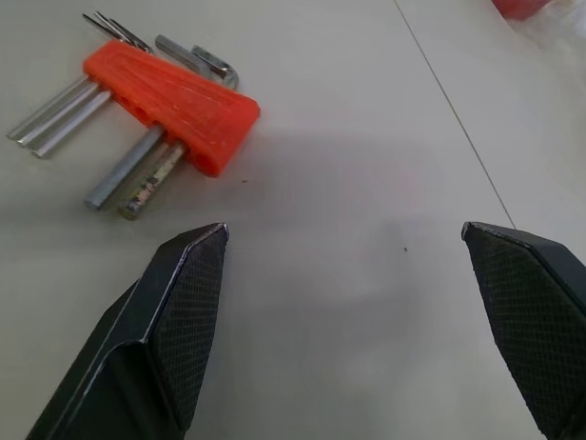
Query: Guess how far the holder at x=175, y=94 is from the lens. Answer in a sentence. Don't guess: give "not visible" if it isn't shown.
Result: The depth is 114 millimetres.
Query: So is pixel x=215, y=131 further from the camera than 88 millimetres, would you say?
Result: Yes.
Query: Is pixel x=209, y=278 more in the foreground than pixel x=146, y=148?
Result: Yes.
